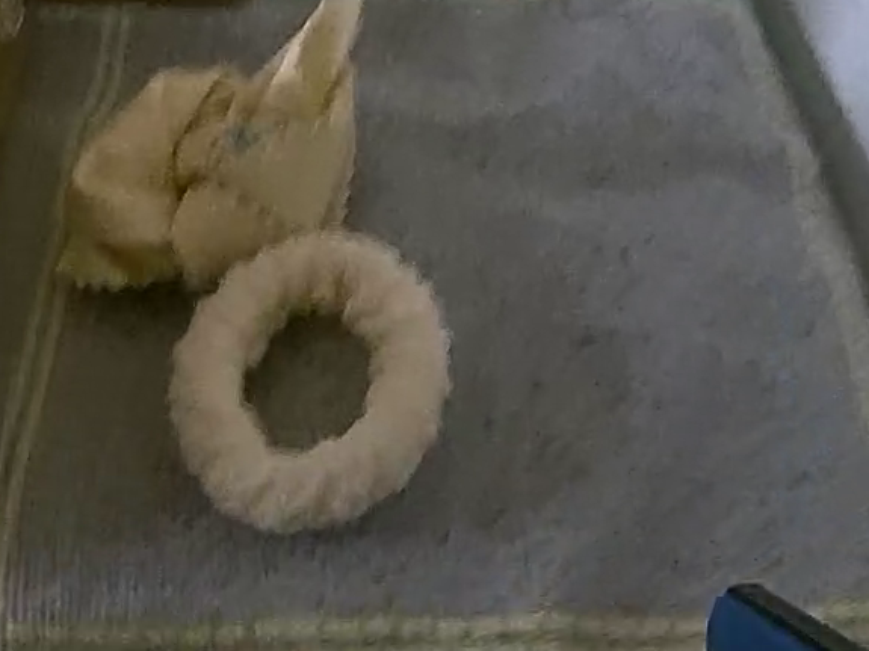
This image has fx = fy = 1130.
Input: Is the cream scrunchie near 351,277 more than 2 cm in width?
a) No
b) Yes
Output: b
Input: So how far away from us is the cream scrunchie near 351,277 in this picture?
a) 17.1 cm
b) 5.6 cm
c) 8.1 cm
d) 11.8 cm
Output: a
